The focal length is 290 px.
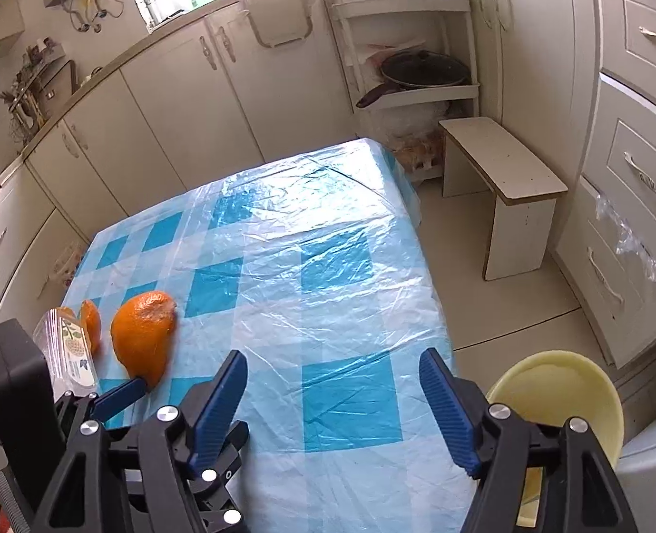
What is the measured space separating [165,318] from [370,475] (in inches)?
7.67

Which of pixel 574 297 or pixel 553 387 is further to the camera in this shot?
pixel 574 297

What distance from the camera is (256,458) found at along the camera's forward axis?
0.471 feet

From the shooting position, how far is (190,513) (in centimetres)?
3.9

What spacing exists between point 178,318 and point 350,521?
212mm

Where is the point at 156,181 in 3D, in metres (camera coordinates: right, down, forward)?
(-0.735, -0.375, 1.067)

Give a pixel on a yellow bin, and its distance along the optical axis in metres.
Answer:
(562, 390), 0.280 metres

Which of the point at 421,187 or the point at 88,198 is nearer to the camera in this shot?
the point at 421,187

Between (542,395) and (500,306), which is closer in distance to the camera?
(542,395)

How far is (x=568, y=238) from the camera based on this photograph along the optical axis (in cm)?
48.8

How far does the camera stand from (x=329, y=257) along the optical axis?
0.764 ft

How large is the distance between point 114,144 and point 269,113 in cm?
66.9

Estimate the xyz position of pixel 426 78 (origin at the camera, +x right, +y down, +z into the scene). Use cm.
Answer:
(28.3, -55.3, 69.1)

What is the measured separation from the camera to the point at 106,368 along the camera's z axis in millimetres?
219

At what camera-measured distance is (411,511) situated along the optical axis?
4.04 inches

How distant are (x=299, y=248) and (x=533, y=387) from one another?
1.174 feet

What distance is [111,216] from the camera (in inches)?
45.05

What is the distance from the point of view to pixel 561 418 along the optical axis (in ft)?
0.945
